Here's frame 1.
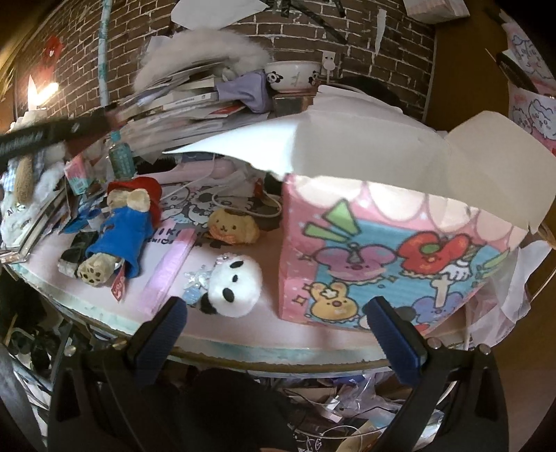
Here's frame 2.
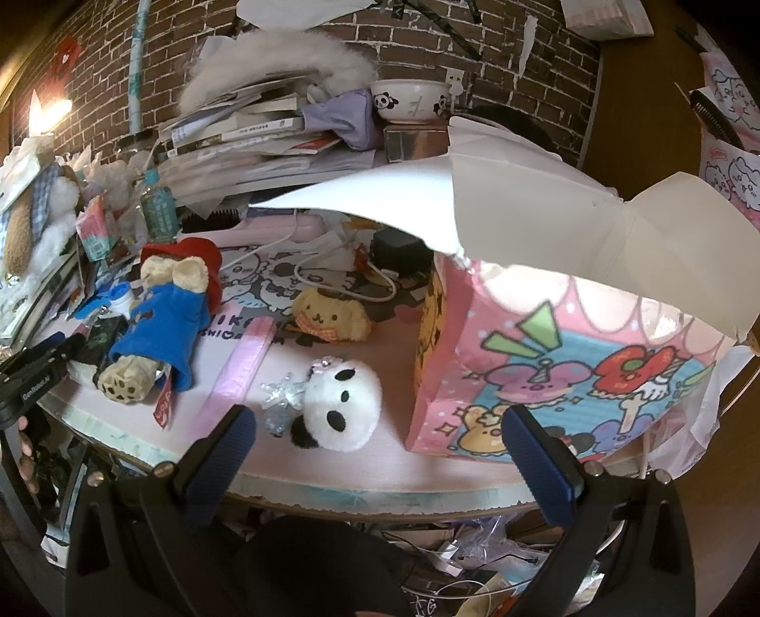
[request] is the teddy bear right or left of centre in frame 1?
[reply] left
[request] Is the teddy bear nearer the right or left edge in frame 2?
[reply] left
